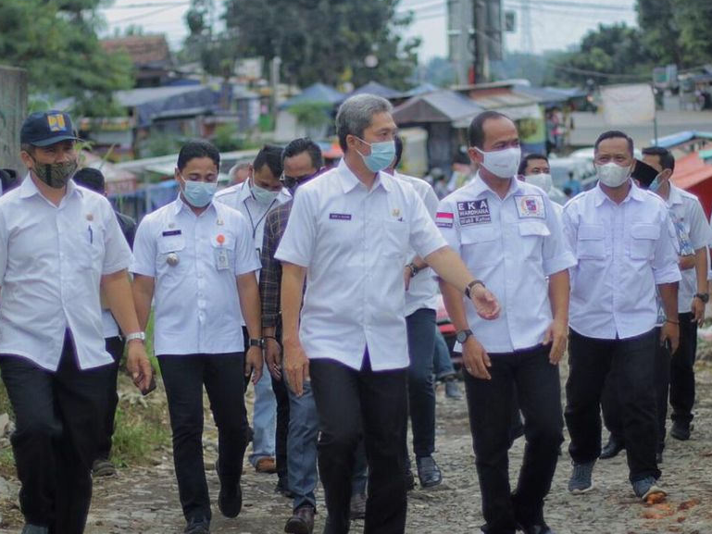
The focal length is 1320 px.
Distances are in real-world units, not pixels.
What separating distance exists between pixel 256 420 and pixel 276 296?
1.77 metres

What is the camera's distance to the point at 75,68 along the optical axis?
38.8 metres

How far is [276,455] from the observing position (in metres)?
7.95

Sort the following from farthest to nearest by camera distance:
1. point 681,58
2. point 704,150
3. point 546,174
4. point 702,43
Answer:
point 681,58 > point 702,43 > point 704,150 > point 546,174

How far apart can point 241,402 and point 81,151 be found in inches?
140

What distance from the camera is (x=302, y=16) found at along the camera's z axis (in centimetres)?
5568

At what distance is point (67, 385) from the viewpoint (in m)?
5.39

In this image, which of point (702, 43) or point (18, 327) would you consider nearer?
point (18, 327)

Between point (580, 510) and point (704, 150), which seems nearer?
point (580, 510)

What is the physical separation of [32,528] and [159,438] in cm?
346

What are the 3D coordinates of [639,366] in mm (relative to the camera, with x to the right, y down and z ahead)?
(1441, 504, 6677)

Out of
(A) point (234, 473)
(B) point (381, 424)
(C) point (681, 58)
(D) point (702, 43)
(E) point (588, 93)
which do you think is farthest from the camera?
(E) point (588, 93)

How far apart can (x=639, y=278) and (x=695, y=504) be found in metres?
1.24

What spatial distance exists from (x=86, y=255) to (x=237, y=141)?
138 ft

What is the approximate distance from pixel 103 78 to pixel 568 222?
113 ft

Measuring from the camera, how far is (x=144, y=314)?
6838 millimetres

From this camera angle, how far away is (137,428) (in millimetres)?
9217

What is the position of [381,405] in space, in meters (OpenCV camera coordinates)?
(0.10, 0.55, 5.24)

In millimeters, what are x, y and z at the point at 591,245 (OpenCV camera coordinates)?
(1222, -111, 6826)

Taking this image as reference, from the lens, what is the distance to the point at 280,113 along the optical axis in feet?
165

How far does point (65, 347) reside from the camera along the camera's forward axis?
5343mm

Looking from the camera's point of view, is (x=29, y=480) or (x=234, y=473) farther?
(x=234, y=473)

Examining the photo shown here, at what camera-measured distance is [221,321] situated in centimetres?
664
